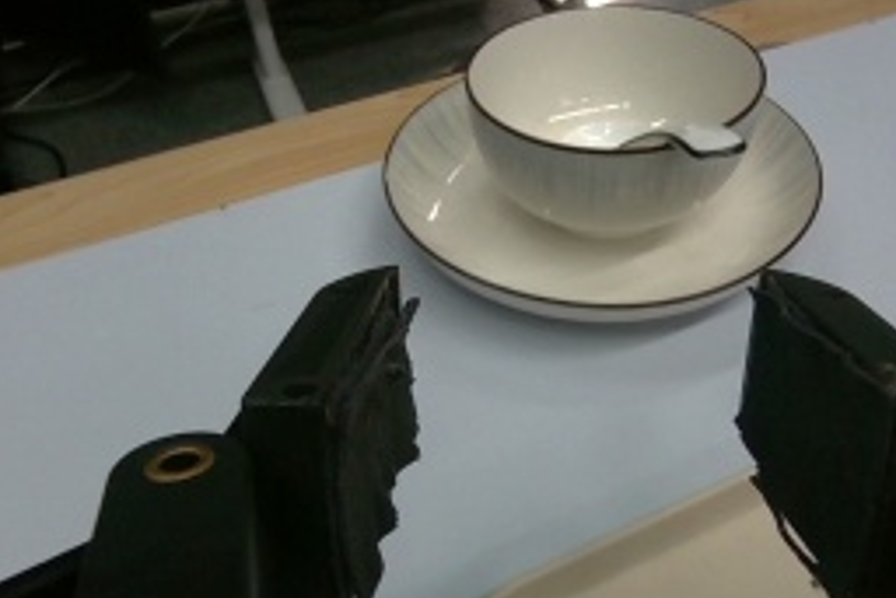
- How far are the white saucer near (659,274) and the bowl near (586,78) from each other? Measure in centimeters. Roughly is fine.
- 10cm.
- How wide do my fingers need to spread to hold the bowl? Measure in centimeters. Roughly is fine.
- 10cm.
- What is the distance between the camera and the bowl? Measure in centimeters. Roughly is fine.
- 34cm.
